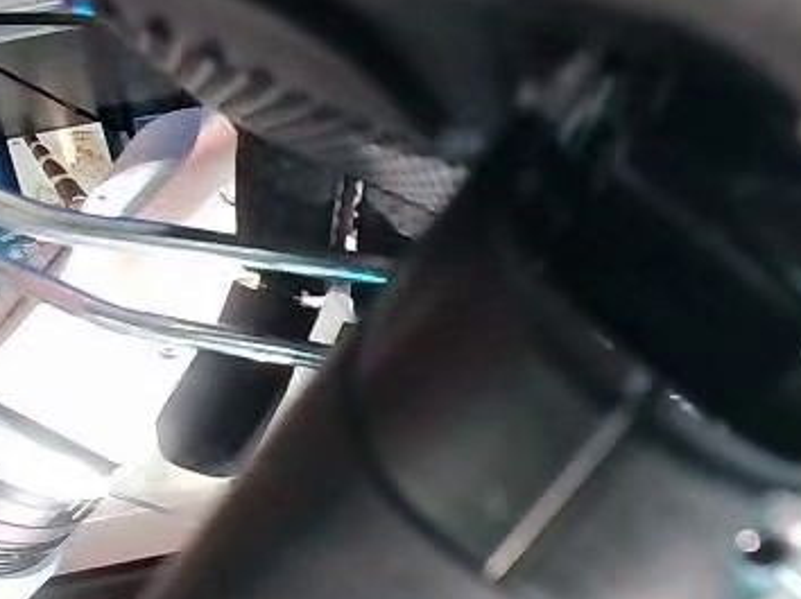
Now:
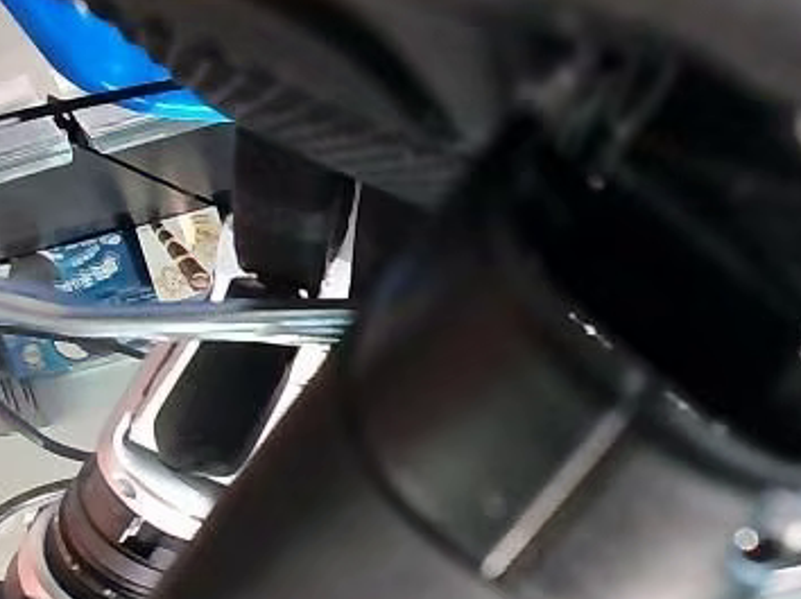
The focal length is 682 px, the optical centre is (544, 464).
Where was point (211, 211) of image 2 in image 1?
[95, 128]
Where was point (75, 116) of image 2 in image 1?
out of view
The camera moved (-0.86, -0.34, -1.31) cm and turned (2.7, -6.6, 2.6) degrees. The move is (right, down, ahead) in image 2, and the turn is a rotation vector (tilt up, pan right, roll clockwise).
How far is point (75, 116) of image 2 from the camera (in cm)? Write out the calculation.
Same point in image 1: out of view, so can't triangulate
Depth: about 42.3 cm
